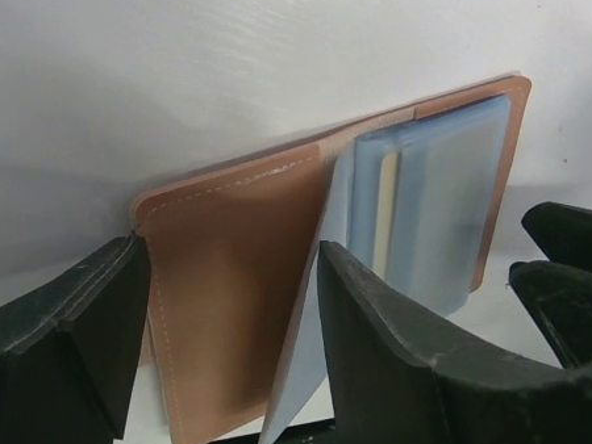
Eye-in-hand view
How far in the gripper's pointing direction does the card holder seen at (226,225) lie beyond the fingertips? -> Roughly 1.5 cm.
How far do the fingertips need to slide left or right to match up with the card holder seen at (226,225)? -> 0.2 cm left.
